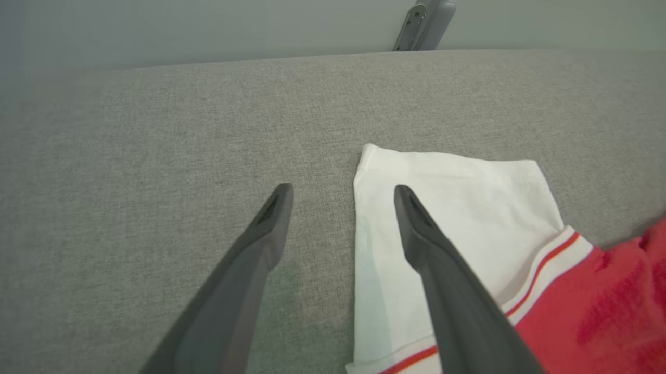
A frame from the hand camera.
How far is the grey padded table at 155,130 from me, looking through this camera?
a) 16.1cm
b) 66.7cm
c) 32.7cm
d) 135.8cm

a

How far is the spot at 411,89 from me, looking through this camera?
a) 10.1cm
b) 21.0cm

b

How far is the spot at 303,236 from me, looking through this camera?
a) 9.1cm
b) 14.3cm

b

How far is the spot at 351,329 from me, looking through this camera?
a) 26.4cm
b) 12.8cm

b

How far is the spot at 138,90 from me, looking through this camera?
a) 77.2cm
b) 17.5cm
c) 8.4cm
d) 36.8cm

b

